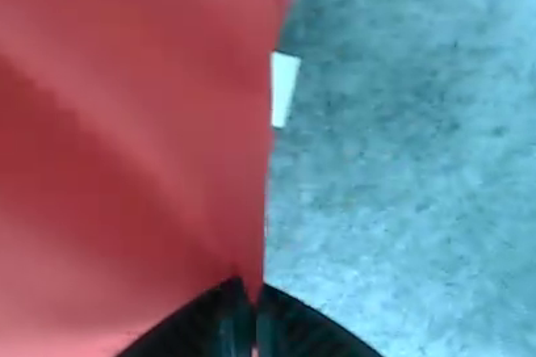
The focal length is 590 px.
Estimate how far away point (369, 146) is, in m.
0.140
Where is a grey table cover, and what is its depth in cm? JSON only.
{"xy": [498, 116], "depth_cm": 14.7}
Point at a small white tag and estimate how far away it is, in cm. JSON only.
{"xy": [281, 88], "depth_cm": 12.4}
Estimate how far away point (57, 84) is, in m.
0.104
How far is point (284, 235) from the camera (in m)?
0.146
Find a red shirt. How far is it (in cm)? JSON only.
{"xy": [66, 143], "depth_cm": 10.9}
